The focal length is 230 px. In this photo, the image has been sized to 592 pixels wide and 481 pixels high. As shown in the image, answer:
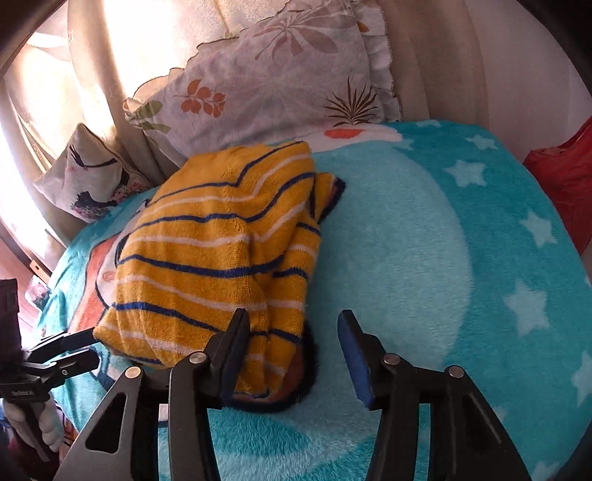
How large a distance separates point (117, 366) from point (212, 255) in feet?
0.629

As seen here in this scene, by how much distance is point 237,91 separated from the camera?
0.275 metres

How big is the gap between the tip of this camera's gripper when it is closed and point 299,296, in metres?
0.014

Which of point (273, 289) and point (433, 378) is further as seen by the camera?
point (273, 289)

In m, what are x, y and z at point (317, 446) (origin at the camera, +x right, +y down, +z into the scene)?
(0.015, 0.118, 0.101)

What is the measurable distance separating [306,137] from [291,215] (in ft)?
0.778

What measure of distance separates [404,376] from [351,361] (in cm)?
2.9

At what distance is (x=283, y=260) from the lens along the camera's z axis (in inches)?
5.99

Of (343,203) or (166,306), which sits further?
(343,203)

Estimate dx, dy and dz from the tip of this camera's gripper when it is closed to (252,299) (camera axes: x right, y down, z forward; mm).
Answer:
(-25, -10, 1)

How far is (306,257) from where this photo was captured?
15.5 cm

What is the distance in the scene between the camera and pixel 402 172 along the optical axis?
0.729ft

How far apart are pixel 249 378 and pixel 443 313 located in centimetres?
12.9

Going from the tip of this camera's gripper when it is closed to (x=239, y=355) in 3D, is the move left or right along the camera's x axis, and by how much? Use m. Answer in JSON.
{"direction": "left", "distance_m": 0.025}

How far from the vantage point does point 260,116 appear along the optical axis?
1.031 ft

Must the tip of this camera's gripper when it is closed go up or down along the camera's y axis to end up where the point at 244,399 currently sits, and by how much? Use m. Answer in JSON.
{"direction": "down", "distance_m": 0.065}

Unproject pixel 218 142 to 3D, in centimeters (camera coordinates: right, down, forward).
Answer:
(-13.5, -20.3, 36.1)

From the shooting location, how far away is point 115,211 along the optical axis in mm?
469

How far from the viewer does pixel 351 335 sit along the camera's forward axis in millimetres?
92

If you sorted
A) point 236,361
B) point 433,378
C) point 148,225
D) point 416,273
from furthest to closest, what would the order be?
point 148,225
point 416,273
point 236,361
point 433,378

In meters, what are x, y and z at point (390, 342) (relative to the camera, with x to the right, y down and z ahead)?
(0.063, 0.057, 0.130)

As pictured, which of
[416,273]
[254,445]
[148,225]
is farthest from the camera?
[148,225]

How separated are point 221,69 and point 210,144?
0.147 m

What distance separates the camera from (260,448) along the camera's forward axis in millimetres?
107

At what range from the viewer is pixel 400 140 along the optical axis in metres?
0.268

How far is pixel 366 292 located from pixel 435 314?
5.4 centimetres

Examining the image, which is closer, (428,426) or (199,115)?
(428,426)
